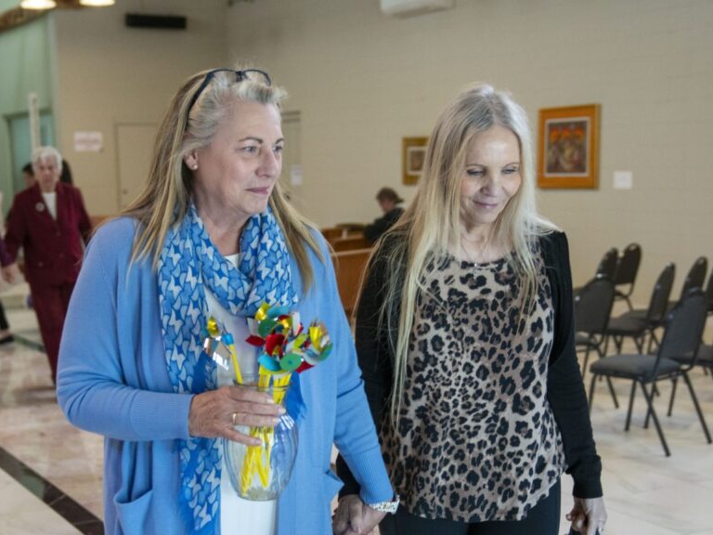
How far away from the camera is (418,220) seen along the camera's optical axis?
79.4 inches

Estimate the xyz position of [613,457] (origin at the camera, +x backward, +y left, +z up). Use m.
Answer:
(-4.99, -1.33, -0.98)

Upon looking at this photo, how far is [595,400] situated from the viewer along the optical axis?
6.14 m

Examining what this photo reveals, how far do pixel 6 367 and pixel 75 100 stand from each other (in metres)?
7.18

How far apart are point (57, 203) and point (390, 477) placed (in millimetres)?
4540

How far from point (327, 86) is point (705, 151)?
238 inches

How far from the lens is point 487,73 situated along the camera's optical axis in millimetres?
10558

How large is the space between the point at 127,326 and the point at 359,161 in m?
11.1

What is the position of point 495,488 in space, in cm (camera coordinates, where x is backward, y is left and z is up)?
(-196, -28, -45)

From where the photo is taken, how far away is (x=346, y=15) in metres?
12.5

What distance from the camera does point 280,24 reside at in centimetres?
1378

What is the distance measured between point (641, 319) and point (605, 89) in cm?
327

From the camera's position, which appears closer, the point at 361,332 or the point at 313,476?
the point at 313,476

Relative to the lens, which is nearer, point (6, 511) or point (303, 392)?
point (303, 392)

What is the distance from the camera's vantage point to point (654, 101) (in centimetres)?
865

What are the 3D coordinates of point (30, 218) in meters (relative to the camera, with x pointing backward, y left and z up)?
(-6.00, 2.08, 0.31)

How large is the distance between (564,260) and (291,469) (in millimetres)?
794

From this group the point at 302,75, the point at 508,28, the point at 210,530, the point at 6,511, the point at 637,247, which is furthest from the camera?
the point at 302,75

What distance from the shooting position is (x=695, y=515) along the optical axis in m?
4.18

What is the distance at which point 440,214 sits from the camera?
198 cm

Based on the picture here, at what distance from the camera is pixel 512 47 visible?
10128 millimetres

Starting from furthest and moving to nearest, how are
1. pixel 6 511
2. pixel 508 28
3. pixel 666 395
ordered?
pixel 508 28 > pixel 666 395 > pixel 6 511
